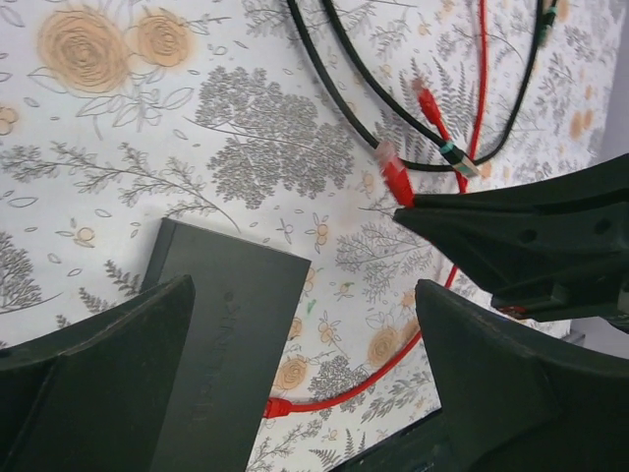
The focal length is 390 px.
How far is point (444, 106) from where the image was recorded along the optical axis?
1.198 feet

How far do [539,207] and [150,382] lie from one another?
0.194m

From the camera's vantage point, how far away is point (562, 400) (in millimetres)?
63

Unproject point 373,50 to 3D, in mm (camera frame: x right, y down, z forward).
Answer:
(53, -149, 301)

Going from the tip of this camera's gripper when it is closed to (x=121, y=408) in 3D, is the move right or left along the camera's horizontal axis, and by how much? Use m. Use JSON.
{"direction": "left", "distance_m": 0.044}

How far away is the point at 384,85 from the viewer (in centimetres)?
31.5

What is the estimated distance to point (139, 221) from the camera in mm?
222

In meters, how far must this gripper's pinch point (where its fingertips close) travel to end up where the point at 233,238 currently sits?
0.095

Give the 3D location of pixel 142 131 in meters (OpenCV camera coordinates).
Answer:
(-0.092, -0.060, 0.214)

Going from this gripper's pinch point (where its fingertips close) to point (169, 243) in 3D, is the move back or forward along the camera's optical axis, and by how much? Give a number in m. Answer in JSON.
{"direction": "forward", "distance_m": 0.061}

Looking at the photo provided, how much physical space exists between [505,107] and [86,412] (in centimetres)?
47.7

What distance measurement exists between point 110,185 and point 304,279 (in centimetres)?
13.4

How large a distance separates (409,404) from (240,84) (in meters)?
0.363

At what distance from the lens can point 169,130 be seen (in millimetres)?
223

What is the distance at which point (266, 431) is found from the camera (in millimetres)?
306

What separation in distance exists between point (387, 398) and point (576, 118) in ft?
1.553

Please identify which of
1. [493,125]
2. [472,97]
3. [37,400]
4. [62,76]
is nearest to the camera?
[37,400]

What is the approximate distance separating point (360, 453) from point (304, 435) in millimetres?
90

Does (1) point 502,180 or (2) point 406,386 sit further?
(1) point 502,180

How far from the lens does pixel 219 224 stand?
252mm

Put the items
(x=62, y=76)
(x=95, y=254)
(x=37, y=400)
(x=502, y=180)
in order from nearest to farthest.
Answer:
(x=37, y=400)
(x=62, y=76)
(x=95, y=254)
(x=502, y=180)

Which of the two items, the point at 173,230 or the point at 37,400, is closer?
the point at 37,400

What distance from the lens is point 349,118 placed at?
28.8 cm

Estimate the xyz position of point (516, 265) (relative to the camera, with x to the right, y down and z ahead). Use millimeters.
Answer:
(119, 14, 218)

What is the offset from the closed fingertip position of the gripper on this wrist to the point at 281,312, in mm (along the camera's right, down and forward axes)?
(-16, 31, 113)

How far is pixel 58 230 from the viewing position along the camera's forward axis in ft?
0.653
